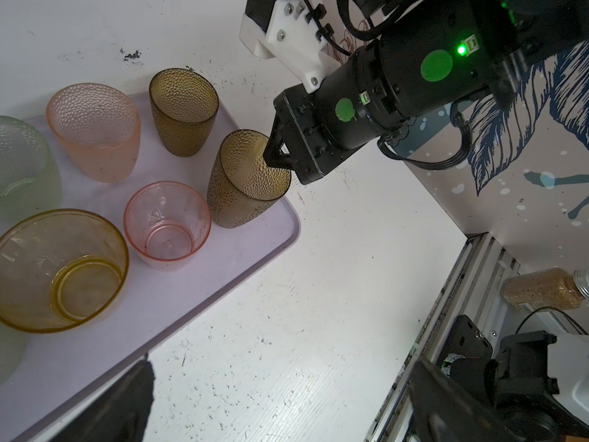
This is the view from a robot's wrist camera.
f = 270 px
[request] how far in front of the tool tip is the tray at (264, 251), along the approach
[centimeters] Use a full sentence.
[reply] Along where the gripper points, the separation between its tips and the tray at (264, 251) is 23.4 centimeters.
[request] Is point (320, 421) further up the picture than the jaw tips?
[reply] No.
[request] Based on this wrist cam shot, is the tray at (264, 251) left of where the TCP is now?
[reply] yes
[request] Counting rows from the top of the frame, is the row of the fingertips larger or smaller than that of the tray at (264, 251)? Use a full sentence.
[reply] The row number is larger for the fingertips.
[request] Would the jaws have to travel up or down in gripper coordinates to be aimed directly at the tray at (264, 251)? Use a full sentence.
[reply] In gripper coordinates, the vertical direction toward the tray at (264, 251) is down.
